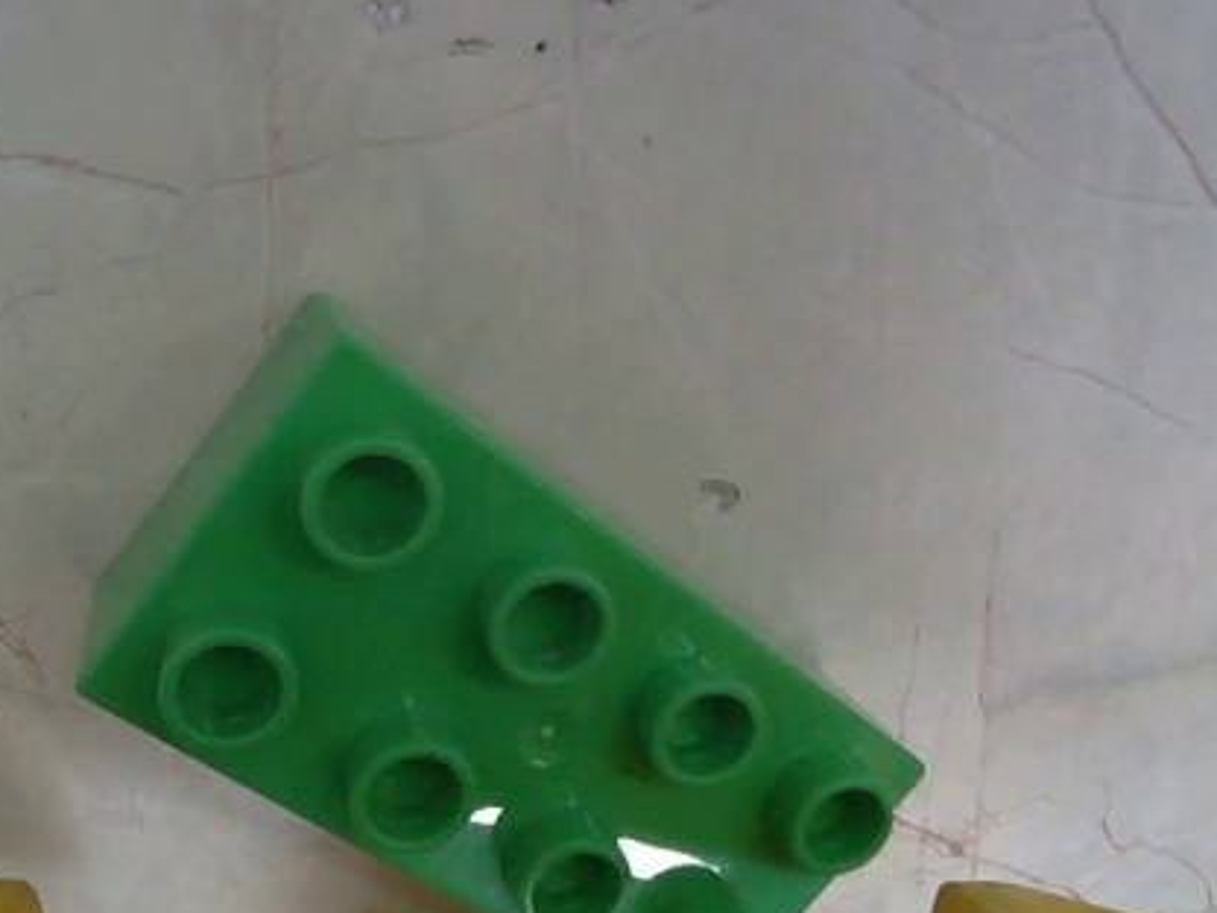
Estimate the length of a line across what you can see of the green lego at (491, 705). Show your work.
Actual size ~ 2.9 cm
Opposite edges: (376, 854), (622, 537)
Size in pixels = sqrt((622 - 376)**2 + (854 - 537)**2) = 401 px
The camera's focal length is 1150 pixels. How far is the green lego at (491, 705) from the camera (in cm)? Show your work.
Distance from the camera = focal length * actual size / size in pixels = 1150 * 2.9 / 401 = 8.3 cm
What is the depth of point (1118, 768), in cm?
12.9
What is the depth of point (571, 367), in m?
0.099
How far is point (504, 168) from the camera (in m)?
0.093
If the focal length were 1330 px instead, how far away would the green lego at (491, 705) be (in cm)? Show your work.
Distance from the camera = focal length * actual size / size in pixels = 1330 * 2.9 / 401 = 9.6 cm
